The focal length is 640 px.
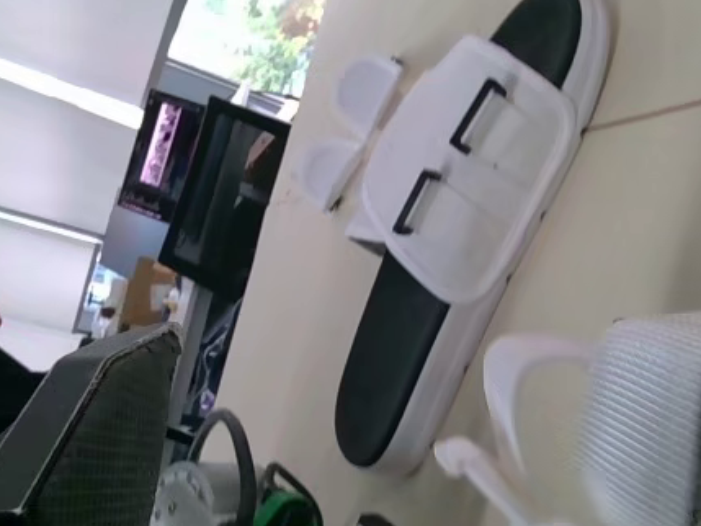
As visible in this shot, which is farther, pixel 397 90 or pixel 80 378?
pixel 397 90

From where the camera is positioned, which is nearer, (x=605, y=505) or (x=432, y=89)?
(x=605, y=505)

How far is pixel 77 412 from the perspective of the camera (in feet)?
0.222

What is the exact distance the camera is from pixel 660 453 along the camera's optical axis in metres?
0.084

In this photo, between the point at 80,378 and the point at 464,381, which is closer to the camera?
the point at 80,378

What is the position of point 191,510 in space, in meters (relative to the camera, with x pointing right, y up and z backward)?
(-0.070, -0.110, -0.276)

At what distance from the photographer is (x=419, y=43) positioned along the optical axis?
1.625 ft

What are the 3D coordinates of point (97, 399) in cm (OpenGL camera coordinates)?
(-2.9, -1.5, -7.1)

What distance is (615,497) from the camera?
0.091m

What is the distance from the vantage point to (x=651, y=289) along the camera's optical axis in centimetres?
22.1

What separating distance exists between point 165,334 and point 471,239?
8.01 inches

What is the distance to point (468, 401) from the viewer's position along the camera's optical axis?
0.306 meters

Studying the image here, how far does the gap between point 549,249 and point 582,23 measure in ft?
0.315

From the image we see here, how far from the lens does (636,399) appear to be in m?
0.088

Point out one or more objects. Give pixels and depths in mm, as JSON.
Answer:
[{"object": "straps", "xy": [639, 417], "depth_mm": 87}]

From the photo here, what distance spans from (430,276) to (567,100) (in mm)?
94

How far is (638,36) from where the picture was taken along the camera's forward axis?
0.263 meters

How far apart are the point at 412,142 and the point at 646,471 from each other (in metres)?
0.218
